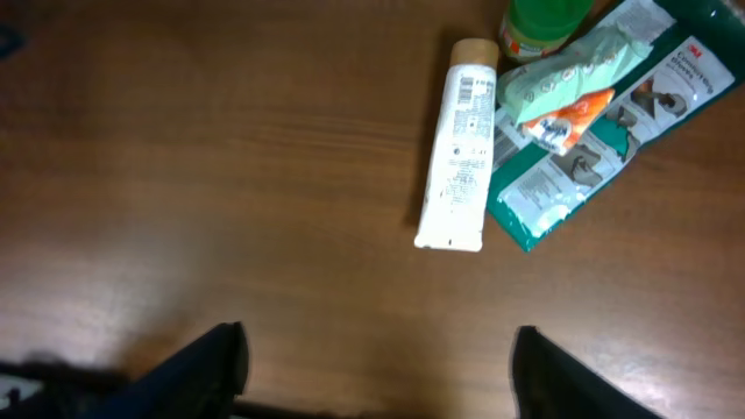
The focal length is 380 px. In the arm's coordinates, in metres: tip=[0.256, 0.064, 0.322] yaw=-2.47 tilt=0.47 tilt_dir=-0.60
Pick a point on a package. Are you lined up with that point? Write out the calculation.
Package: pixel (544, 184)
Going straight down, the gripper lands at: (414, 245)
Offset right in the picture ≈ 0.133 m
Offset up in the picture ≈ 0.067 m
Picture right, in the arm's axes = (cos(yaw), sin(yaw)) = (cos(-2.47), sin(-2.47)) = (-0.783, -0.622)
Picture up, in the arm's axes = (-sin(yaw), cos(yaw)) = (0.622, -0.783)
Move = offset right · picture right + offset up · picture up = 0.133 · (-0.783, -0.622) + 0.067 · (0.622, -0.783) = (-0.062, -0.135) m
New position = tip + move = (0.256, 0.064) + (-0.062, -0.135) = (0.194, -0.071) m
Length of the move = √((-0.062)² + (-0.135)²) = 0.149 m
Lined up (within 0.02 m)? 0.149 ≥ 0.02, so no
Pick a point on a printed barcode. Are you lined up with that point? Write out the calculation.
Printed barcode: pixel (467, 82)
Going straight down, the gripper lands at: (414, 245)
Offset right in the picture ≈ 0.053 m
Offset up in the picture ≈ 0.166 m
Picture right, in the arm's axes = (cos(yaw), sin(yaw)) = (cos(-2.47), sin(-2.47)) = (-0.783, -0.622)
Picture up, in the arm's axes = (-sin(yaw), cos(yaw)) = (0.622, -0.783)
Move = offset right · picture right + offset up · picture up = 0.053 · (-0.783, -0.622) + 0.166 · (0.622, -0.783) = (0.062, -0.163) m
New position = tip + move = (0.256, 0.064) + (0.062, -0.163) = (0.318, -0.099) m
Length of the move = √(0.062² + (-0.163)²) = 0.174 m
Lined up (within 0.02 m)? 0.174 ≥ 0.02, so no
